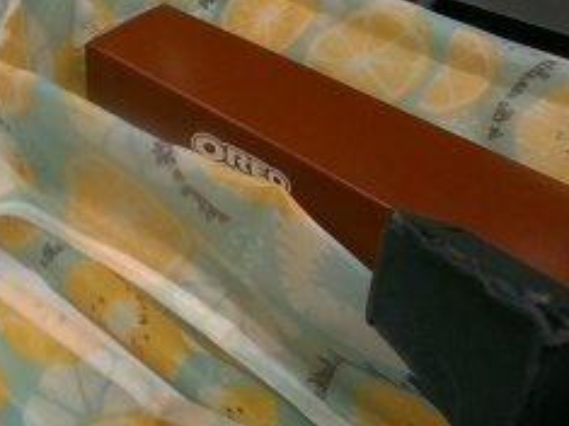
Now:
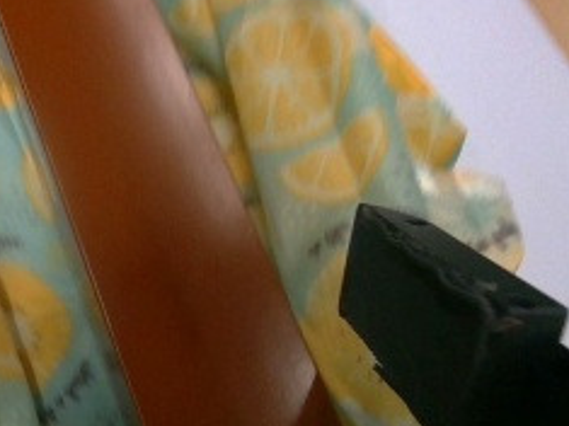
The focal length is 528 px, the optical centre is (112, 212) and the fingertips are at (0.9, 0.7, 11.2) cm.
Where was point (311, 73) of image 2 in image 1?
[386, 44]
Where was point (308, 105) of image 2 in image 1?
[403, 60]
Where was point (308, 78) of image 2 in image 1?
[387, 47]
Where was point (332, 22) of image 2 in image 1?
[383, 8]
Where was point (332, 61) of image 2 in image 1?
[402, 25]
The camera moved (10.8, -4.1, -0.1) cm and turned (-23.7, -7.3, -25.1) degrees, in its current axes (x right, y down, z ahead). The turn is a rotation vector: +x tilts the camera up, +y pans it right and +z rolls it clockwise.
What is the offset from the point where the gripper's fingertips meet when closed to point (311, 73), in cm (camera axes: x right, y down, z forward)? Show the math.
In image 1: (386, 44)
Lens distortion: small
Without the rotation = (386, 44) rotated by (23.7, 7.3, 25.1) degrees = (665, -63)
Disparity in x = 665 - 311 = 354 px
Pixels from centre = 665 - 112 = 553 px
Depth = (focal length * move right - pixels from centre * move ahead) / disparity = (528 * 10.8 - 553 * (-0.1)) / 354 = (5702.4 - (-55.3)) / 354 = 5757.7 / 354 = 16.3 cm
Right of the camera = (x - centre x) * depth / focal length = (311 - 112) * 16.3 / 528 = 6.1 cm
Down from the camera = (y - centre y) * depth / focal length = (73 - 212) * 16.3 / 528 = -4.3 cm
From the fingertips = (right, down, depth) - fingertips = (6.1, -4.3, 16.3) - (0.9, 0.7, 11.2) = (5.2, -5.0, 5.1) cm
Between the fingers? no
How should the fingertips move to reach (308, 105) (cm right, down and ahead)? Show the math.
In image 1: (403, 60)
Lens distortion: small
Without the rotation = (403, 60) rotated by (23.7, 7.3, 25.1) degrees = (668, -33)
Disparity in x = 668 - 308 = 360 px
Pixels from centre = 668 - 112 = 556 px
Depth = (focal length * move right - pixels from centre * move ahead) / disparity = (528 * 10.8 - 556 * (-0.1)) / 360 = (5702.4 - (-55.6)) / 360 = 5758 / 360 = 16.0 cm
Right of the camera = (x - centre x) * depth / focal length = (308 - 112) * 16.0 / 528 = 5.9 cm
Down from the camera = (y - centre y) * depth / focal length = (105 - 212) * 16.0 / 528 = -3.2 cm
From the fingertips = (right, down, depth) - fingertips = (5.9, -3.2, 16.0) - (0.9, 0.7, 11.2) = (5.0, -3.9, 4.8) cm
Between the fingers? no
